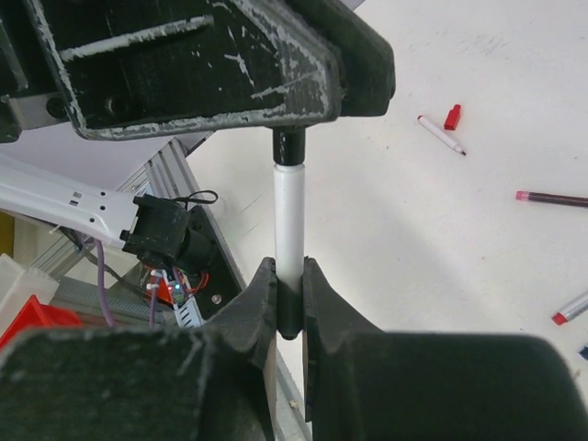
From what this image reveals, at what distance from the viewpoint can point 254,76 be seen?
0.258ft

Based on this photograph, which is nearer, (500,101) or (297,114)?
(297,114)

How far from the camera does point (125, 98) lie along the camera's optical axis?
0.107 m

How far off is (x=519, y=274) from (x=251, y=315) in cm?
36.1

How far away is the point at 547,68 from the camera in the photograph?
1.421 feet

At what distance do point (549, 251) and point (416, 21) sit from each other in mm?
416

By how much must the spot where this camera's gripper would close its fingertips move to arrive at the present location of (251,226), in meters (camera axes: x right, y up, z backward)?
(-0.066, 0.012, -0.399)

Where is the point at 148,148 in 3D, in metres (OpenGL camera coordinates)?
(-0.309, 0.156, -0.748)

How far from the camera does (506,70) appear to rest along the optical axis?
45.7cm

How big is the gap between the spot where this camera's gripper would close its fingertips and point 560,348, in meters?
0.307

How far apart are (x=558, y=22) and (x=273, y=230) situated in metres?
0.459

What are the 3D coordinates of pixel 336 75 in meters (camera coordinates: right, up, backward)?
(0.008, 0.029, -0.071)

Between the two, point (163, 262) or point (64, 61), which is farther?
point (163, 262)

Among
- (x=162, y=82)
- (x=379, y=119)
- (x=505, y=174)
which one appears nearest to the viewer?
(x=162, y=82)

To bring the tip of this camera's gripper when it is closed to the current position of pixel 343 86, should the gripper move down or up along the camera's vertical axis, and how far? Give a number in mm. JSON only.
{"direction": "up", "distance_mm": 49}

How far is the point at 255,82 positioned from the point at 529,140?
434 mm

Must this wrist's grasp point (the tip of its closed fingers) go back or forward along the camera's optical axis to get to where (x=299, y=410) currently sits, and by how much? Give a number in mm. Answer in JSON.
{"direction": "forward", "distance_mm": 252}

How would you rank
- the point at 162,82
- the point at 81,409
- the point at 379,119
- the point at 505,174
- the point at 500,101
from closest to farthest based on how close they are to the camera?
1. the point at 81,409
2. the point at 162,82
3. the point at 505,174
4. the point at 500,101
5. the point at 379,119

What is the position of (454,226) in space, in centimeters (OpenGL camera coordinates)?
(18.1, -0.4, -40.6)

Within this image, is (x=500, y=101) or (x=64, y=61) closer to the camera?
(x=64, y=61)

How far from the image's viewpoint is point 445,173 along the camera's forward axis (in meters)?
0.437

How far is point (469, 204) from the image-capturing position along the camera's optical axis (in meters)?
0.408

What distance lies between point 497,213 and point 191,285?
423 mm

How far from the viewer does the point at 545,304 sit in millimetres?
336

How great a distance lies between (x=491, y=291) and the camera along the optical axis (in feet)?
1.185

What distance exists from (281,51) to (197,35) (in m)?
0.025

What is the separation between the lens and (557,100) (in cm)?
41.1
